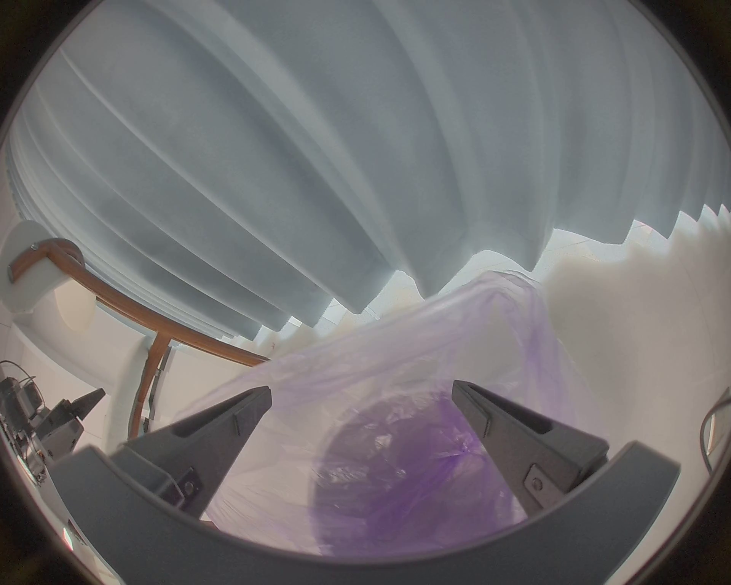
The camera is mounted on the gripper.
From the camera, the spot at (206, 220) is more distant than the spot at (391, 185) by 104 millimeters.
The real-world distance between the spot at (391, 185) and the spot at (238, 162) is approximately 218 millimeters.
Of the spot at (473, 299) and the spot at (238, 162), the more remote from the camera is the spot at (473, 299).
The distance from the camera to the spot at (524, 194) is 219 millimeters.
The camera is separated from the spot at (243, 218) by 263 millimeters.
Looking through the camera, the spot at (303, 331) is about 644 millimeters away.
